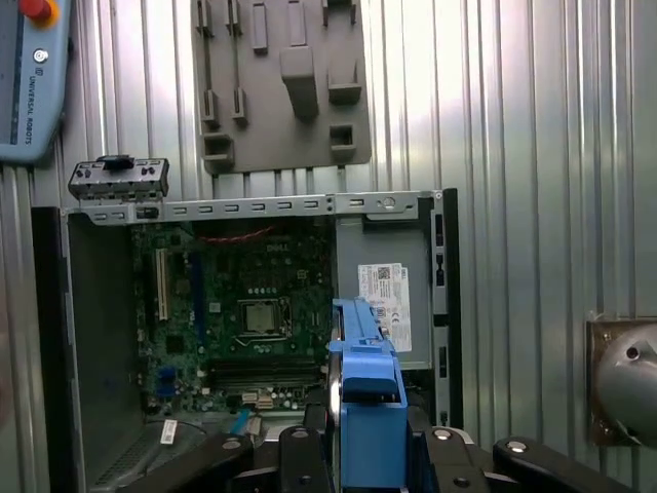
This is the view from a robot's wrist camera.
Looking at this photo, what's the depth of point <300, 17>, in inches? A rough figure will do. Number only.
19
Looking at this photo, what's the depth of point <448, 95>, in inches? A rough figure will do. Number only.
20
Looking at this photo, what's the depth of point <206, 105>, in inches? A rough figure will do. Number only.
19
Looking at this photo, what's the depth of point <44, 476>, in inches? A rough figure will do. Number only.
21
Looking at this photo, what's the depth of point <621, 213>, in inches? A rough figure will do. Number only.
20
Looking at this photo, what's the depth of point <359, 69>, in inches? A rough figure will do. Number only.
20
